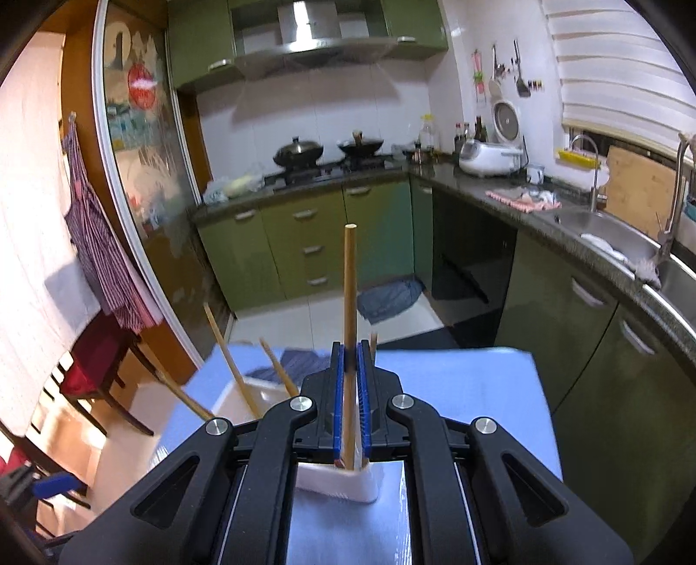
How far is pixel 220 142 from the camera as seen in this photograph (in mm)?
1585

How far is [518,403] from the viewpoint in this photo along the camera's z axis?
0.31 m

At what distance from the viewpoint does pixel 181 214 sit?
1.27 m

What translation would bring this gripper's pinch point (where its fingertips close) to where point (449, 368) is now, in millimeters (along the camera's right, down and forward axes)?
(165, 94, 264)

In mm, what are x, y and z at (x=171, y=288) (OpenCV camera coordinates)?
(-818, 6, 1073)

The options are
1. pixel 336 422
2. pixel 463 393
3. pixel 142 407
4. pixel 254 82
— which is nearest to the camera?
pixel 336 422

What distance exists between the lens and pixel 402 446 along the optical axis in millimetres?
64

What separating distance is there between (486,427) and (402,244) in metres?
1.66

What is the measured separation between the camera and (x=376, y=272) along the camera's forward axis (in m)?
1.75

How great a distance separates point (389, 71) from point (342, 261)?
4.915ft

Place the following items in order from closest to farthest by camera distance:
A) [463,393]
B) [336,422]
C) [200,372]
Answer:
[336,422] < [463,393] < [200,372]

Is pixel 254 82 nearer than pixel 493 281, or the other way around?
pixel 493 281

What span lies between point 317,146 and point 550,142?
1293mm

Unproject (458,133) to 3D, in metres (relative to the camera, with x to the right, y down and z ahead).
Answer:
(0.716, -0.971, 1.386)

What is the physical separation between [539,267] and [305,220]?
1.19 meters

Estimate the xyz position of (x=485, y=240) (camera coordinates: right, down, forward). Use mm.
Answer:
(510, -168, 873)

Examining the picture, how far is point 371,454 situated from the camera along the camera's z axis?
0.213 feet

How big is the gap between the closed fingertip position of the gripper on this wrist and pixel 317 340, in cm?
144.3

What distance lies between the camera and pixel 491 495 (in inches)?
1.63

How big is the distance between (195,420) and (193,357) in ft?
2.96

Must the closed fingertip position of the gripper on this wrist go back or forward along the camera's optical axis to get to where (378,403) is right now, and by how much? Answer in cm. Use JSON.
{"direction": "back", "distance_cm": 4.8}

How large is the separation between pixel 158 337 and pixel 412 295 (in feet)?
4.99

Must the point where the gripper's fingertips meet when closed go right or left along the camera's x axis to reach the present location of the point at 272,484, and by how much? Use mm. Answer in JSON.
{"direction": "left", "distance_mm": 18}

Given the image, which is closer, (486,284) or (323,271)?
(486,284)

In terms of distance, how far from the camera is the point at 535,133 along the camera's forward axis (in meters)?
0.91

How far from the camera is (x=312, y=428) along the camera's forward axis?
0.235 ft
